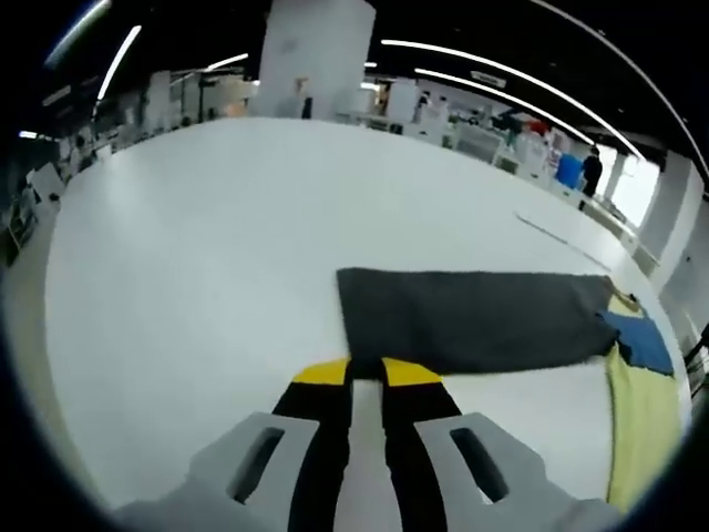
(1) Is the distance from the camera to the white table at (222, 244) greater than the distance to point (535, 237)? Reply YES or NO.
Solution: NO.
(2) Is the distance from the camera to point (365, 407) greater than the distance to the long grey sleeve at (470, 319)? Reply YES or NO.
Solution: NO.
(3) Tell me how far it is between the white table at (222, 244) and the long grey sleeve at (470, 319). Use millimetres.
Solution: That's roughly 227 millimetres.
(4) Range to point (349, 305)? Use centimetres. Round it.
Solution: It's about 16 centimetres away.
